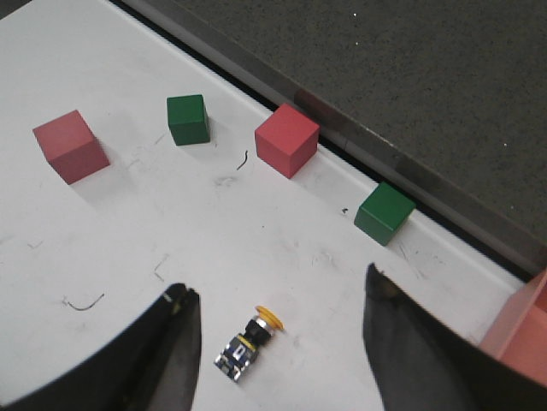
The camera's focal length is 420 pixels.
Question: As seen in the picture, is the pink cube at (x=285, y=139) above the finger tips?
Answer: Yes.

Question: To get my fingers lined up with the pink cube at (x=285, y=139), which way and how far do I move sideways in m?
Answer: 0.012 meters to the right.

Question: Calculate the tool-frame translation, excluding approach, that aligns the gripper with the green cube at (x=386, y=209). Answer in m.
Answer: 0.127 meters to the right and 0.114 meters down.

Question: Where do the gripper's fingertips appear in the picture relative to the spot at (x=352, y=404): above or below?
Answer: Above.

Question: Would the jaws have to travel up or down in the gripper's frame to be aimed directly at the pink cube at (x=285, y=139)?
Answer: Down.

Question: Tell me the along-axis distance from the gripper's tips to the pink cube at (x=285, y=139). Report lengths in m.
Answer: 0.411 meters.

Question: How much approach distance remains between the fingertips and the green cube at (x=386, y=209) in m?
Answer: 0.352 meters.

